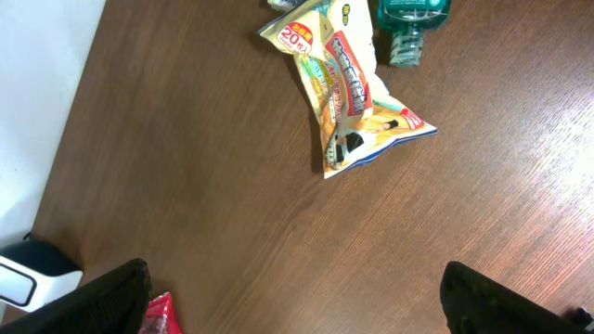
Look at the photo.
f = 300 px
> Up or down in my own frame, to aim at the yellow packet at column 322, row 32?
Up
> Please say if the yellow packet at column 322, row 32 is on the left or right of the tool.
Right
